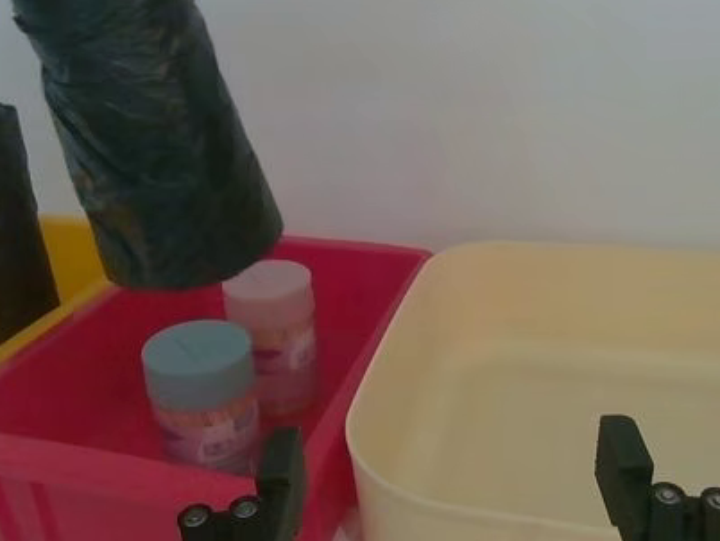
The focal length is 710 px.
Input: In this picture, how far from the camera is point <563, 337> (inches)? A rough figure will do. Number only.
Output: 18
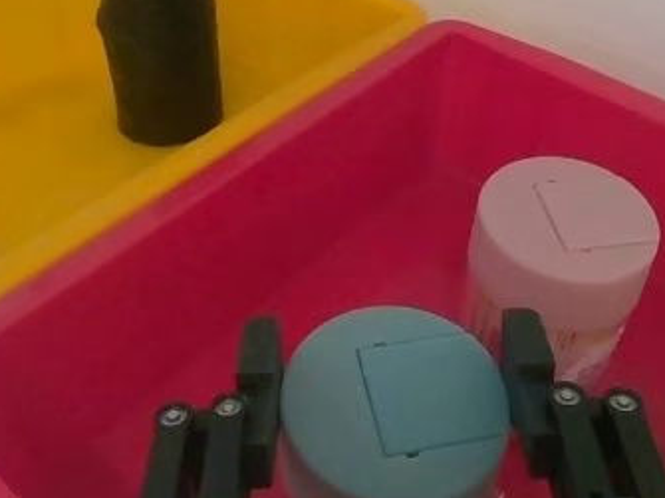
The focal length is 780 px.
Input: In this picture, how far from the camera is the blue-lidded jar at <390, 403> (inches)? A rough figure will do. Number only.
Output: 7
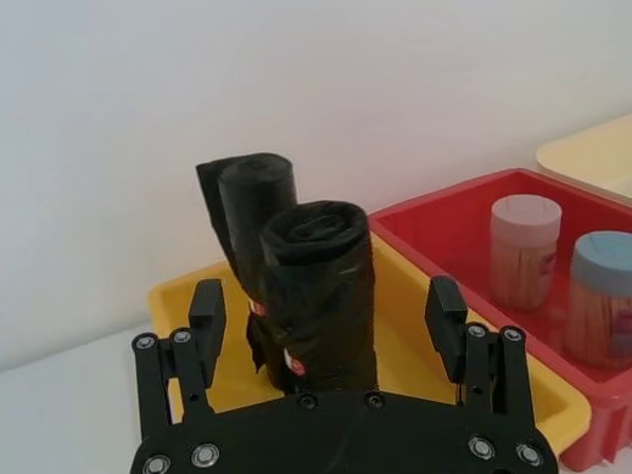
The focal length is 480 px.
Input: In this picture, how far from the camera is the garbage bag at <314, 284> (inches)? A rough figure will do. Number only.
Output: 8
